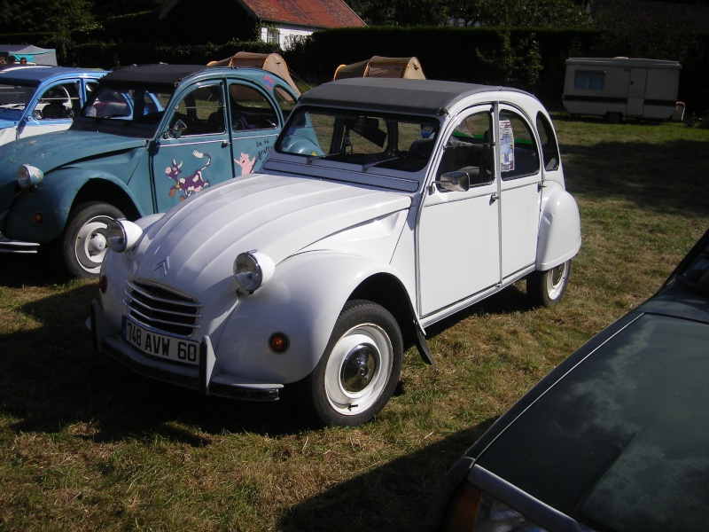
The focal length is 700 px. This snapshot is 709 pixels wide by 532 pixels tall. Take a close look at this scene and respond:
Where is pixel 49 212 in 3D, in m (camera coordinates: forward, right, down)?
(5.80, -2.52, -0.44)

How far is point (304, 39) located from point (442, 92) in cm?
2855

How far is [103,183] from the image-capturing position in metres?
6.26

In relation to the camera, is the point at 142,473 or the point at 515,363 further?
the point at 515,363

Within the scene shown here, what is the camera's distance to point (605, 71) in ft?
69.3

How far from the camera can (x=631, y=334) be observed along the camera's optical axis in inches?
105

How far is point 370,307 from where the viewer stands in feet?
12.5

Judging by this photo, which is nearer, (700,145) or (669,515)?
(669,515)

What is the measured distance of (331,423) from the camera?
379 centimetres

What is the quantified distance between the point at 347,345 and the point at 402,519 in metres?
0.94

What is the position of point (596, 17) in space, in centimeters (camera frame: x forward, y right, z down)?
(2955, 1019, -1045)

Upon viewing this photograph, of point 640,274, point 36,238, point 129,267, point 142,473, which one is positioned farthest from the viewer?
point 640,274

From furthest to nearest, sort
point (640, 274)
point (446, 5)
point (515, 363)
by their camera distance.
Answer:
point (446, 5) → point (640, 274) → point (515, 363)

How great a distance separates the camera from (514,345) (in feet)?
17.2

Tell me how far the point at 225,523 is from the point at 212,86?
16.5 feet

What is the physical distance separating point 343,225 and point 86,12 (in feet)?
135

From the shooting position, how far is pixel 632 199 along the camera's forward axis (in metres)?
10.8

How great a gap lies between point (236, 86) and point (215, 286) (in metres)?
4.19

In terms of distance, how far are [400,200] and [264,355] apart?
134cm

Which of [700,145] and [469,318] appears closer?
[469,318]

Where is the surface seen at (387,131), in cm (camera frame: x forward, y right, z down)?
(487, 23, -93)

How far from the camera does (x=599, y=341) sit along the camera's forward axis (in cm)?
269

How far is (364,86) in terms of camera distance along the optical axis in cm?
500
